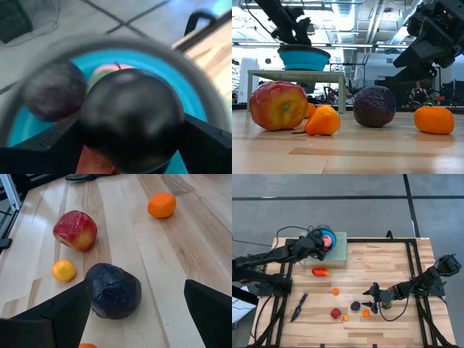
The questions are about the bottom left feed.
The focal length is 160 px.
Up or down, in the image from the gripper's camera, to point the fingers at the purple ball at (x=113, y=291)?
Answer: down
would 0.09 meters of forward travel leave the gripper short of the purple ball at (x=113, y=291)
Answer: nope
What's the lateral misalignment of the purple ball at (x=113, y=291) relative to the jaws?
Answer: left by 0.021 meters
